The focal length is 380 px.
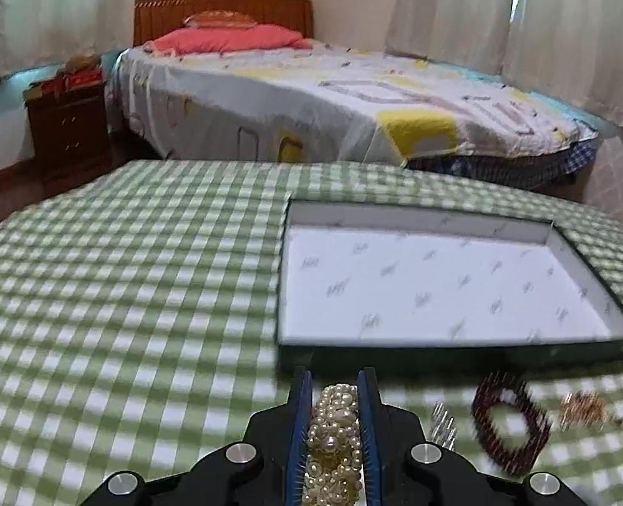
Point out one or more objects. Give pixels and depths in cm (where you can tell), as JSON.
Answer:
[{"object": "checked tablecloth", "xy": [85, 319], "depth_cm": 28.2}, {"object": "gold chain", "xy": [584, 408]}, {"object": "green box", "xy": [453, 354], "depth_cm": 24.1}, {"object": "pearl bracelet", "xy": [333, 447]}]

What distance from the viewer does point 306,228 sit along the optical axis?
413 mm

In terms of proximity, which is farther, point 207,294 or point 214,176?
point 214,176

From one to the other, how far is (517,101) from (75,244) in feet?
5.025

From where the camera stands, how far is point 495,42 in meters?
1.575

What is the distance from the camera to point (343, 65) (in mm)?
1339

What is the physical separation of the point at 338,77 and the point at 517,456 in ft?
3.325

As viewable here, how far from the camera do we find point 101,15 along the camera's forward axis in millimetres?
1675

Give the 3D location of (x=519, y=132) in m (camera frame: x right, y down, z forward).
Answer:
(0.610, -0.372, 0.986)

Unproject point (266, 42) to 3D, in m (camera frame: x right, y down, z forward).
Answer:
(-0.273, -1.220, 1.976)

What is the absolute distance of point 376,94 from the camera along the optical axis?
80.5 centimetres

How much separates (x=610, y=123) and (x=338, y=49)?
1.683 meters

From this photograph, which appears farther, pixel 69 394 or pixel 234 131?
pixel 234 131

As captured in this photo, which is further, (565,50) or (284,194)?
(565,50)

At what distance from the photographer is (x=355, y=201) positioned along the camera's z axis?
16.23 inches

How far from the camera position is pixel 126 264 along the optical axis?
34.6cm

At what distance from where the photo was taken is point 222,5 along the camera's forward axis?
2170 mm

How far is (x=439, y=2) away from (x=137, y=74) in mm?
1592
